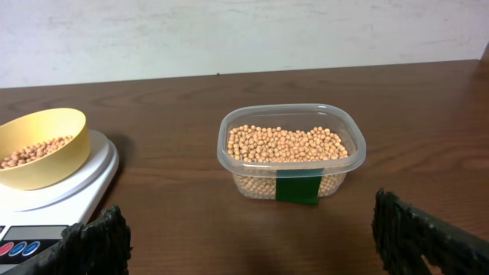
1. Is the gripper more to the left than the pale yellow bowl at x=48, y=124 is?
nope
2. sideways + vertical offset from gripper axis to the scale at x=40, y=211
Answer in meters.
left 0.228, then down 0.121
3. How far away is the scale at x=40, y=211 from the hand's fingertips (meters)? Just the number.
0.295
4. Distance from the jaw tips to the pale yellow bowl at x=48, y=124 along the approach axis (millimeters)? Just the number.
239
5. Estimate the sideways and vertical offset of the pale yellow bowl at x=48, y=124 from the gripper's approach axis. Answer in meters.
left 0.267, then down 0.054
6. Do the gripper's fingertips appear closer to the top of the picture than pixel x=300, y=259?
yep
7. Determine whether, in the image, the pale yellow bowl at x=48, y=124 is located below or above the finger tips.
above
